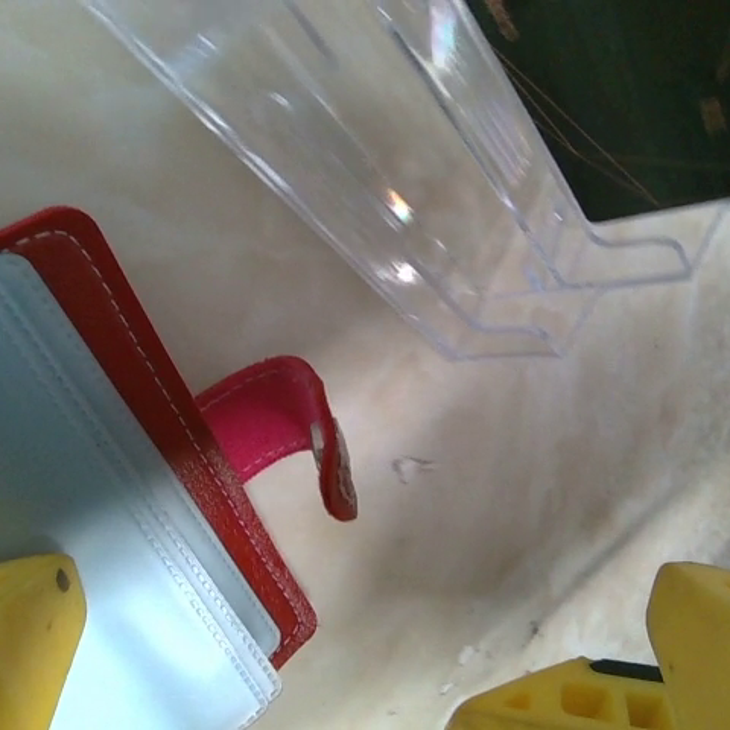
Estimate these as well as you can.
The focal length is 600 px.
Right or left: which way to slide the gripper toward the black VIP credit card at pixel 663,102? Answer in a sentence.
To center on the black VIP credit card at pixel 663,102, the arm must translate right.
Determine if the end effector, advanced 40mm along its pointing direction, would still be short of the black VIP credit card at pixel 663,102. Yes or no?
yes
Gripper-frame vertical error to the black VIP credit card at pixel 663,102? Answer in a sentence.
For the arm to point straight at the black VIP credit card at pixel 663,102, its up/down shift in gripper coordinates is 68mm up.
